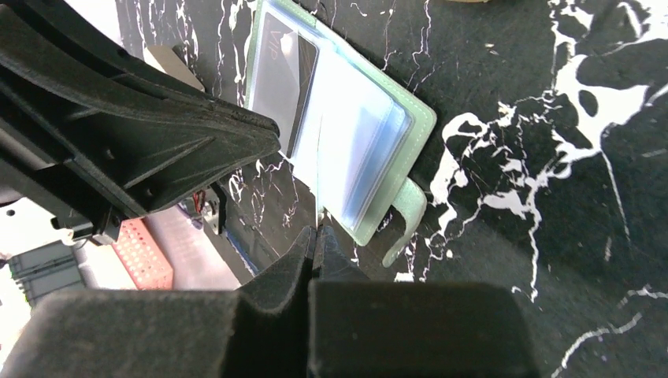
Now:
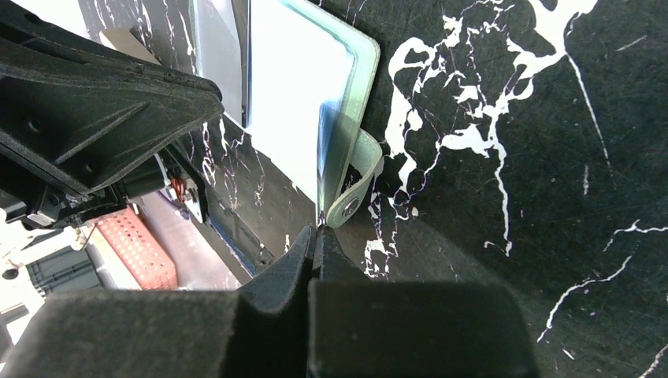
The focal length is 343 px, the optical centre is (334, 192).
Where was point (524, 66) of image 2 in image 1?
[564, 153]
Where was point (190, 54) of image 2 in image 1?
[237, 82]
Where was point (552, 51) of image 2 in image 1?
[590, 146]
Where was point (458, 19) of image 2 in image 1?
[512, 107]
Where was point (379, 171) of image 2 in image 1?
[419, 215]
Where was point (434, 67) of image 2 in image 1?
[485, 139]
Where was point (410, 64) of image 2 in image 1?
[463, 133]
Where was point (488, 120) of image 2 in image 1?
[528, 189]
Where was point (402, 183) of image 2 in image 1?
[440, 228]
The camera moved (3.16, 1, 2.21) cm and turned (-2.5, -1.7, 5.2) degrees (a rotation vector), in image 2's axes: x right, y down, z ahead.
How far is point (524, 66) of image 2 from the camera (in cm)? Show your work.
In image 1: (564, 153)
Lens distortion: small
With the camera's turn undone = (564, 153) rotated by (2.5, 1.7, -5.2) degrees = (575, 115)
Parallax in x = 575 - 524 = 51 px
Pixels from centre = 575 - 334 = 241 px
Depth = (focal length · move right - pixels from centre · move ahead) / parallax = (343 · 3.16 - 241 · 2.21) / 51 = (1083.88 - 532.61) / 51 = 551.27 / 51 = 10.8 cm
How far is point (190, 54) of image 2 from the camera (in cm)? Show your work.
In image 1: (237, 82)
Lens distortion: small
With the camera's turn undone = (237, 82) rotated by (2.5, 1.7, -5.2) degrees = (236, 75)
Parallax in x = 236 - 190 = 46 px
Pixels from centre = 236 - 334 = -98 px
Depth = (focal length · move right - pixels from centre · move ahead) / parallax = (343 · 3.16 - (-98) · 2.21) / 46 = (1083.88 - (-216.58)) / 46 = 1300.46 / 46 = 28.3 cm
